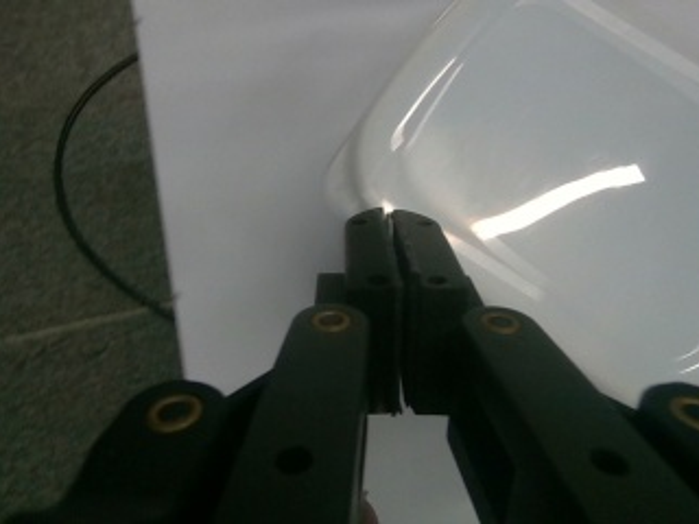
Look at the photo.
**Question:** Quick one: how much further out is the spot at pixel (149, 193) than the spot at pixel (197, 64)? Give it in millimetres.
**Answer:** 679 mm

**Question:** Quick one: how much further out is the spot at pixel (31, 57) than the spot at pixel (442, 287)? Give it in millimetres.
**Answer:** 826 mm

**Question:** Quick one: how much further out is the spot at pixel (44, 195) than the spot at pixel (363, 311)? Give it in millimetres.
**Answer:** 760 mm

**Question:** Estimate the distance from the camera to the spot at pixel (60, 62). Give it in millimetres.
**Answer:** 915 mm

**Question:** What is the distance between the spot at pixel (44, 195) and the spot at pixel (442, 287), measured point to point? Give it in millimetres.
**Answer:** 956 mm

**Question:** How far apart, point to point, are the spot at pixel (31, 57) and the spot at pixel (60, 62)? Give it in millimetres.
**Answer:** 52 mm

